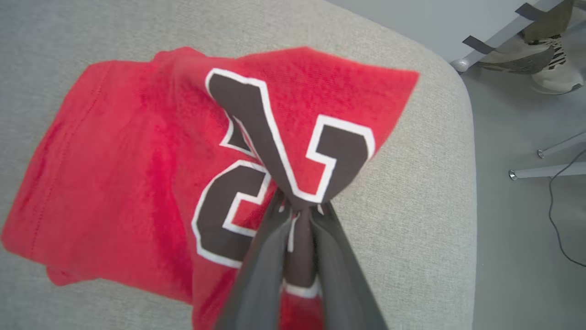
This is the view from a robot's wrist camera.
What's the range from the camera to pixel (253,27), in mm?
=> 235 millimetres
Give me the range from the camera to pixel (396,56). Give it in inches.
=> 11.2 inches
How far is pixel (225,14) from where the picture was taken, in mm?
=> 230 millimetres
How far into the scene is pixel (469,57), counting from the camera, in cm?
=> 49.5 centimetres
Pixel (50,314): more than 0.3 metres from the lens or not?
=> no
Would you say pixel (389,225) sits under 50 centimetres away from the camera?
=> yes
